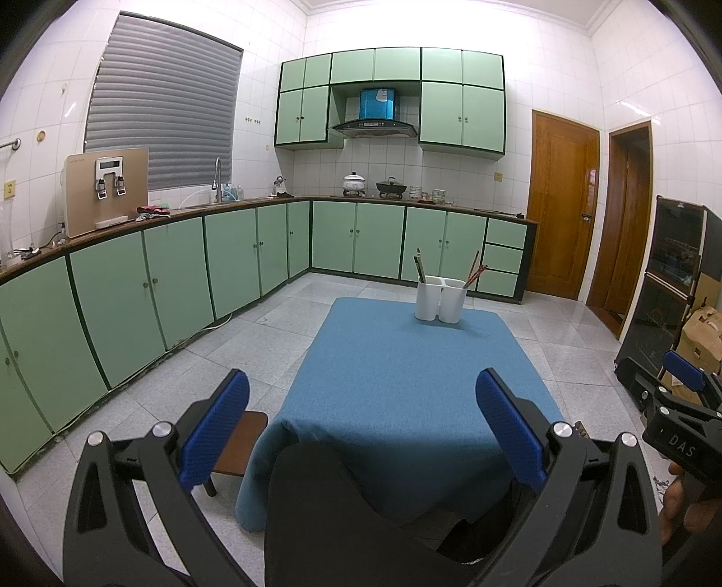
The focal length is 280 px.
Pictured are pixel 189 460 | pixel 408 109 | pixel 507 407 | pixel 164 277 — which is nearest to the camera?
pixel 189 460

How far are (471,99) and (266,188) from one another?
2.264m

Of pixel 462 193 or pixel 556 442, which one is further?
pixel 462 193

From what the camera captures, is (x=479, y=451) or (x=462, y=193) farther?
(x=462, y=193)

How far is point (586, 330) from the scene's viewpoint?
1.895m

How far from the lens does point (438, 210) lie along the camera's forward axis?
7.567ft

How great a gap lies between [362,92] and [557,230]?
8.464 feet

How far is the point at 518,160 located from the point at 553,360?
208.2cm

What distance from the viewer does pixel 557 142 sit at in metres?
2.101

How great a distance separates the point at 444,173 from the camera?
2.653 m

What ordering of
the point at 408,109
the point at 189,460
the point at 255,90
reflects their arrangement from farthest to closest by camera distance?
the point at 408,109, the point at 255,90, the point at 189,460

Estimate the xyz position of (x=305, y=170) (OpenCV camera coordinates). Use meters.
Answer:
(-0.706, -1.526, 3.085)

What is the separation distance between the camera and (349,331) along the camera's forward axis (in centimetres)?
76.6

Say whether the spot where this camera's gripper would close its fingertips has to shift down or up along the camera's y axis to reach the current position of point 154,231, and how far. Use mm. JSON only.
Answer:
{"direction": "up", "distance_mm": 357}

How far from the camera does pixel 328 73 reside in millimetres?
2163

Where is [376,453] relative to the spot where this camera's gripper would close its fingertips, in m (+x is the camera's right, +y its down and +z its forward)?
(0.023, 0.244, 0.304)

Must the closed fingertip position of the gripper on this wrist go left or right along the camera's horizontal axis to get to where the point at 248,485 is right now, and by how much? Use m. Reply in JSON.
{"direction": "left", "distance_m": 0.235}

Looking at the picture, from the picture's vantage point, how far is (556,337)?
177.7cm

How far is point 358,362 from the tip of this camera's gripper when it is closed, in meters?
0.518

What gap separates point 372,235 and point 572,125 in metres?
2.659

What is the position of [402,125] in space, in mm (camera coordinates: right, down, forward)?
(362, -1557, 2173)

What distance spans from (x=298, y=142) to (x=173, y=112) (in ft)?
4.672

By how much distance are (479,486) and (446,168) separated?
9.409 feet

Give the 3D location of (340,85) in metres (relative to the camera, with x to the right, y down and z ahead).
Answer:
(-0.230, -2.130, 2.204)

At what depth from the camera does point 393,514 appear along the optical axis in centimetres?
49.2

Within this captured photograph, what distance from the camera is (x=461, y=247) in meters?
2.360
